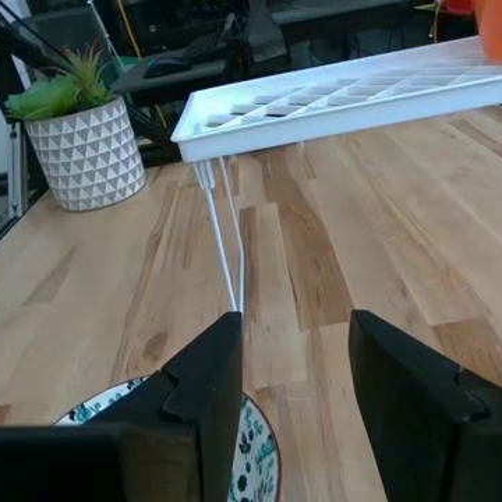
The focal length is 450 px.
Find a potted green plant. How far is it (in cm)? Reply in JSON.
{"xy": [71, 112], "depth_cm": 58.5}
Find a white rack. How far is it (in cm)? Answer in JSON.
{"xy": [328, 91], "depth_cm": 32.6}
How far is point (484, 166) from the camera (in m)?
0.511
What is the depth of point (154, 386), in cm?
6.8
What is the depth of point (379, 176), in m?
0.539
